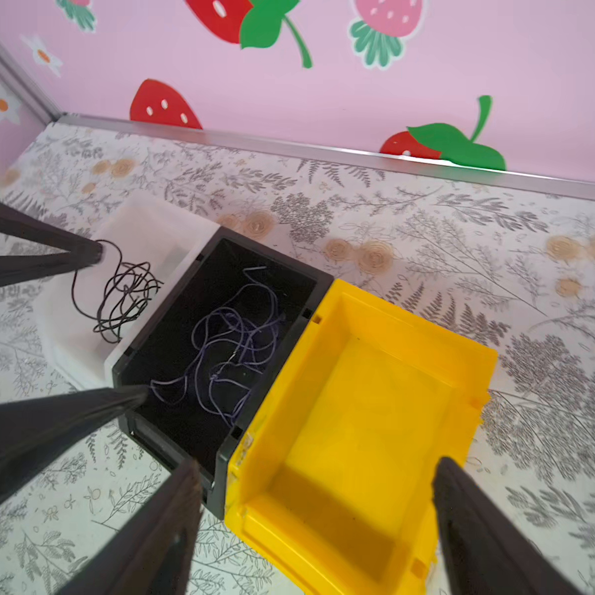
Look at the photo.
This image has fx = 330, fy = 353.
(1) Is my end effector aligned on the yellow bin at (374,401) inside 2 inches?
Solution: No
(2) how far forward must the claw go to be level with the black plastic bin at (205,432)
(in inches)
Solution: 6.0
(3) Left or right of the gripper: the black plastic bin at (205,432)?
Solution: left
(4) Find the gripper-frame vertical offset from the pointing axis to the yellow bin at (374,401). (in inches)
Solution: 4.6 down
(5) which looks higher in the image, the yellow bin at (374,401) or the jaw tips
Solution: The yellow bin at (374,401)
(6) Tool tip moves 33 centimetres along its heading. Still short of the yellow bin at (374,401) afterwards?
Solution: No
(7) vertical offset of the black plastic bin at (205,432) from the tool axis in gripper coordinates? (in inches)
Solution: 6.0 down
